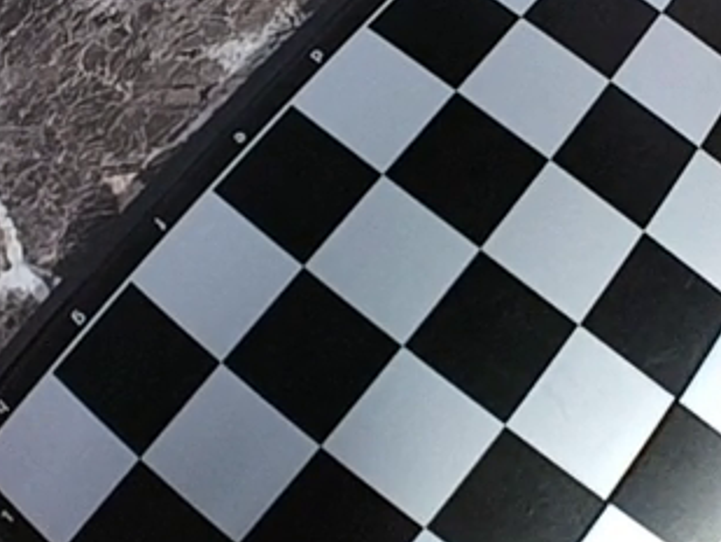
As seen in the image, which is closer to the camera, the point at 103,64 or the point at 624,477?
the point at 624,477

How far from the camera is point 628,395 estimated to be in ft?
0.63

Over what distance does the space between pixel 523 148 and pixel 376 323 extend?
0.06 metres

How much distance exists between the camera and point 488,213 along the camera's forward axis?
204mm

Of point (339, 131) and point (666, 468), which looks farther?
point (339, 131)

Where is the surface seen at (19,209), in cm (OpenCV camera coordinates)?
(-10.1, -1.6, 22.2)

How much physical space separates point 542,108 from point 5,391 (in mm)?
161

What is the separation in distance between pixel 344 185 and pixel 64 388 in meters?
0.09

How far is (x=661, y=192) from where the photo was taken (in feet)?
0.67

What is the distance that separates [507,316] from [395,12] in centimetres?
9.1

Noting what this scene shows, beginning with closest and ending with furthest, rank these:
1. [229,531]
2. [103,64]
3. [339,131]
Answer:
[229,531] < [339,131] < [103,64]

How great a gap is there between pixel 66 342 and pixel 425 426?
0.09 metres

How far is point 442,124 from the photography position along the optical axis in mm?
210

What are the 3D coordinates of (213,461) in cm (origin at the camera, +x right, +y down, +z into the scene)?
(-3.6, 4.6, 19.0)

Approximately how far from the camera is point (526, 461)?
189 mm

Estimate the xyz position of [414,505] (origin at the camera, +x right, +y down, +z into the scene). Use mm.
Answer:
(12, 56, 187)

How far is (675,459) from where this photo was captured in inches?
7.41

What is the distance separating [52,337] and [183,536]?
60 mm

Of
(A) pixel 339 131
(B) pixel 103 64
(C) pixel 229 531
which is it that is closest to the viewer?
(C) pixel 229 531

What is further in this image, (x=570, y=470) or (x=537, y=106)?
(x=537, y=106)

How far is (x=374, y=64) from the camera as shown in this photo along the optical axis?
8.43 inches

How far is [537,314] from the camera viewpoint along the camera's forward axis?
7.77 inches

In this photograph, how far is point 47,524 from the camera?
0.18m
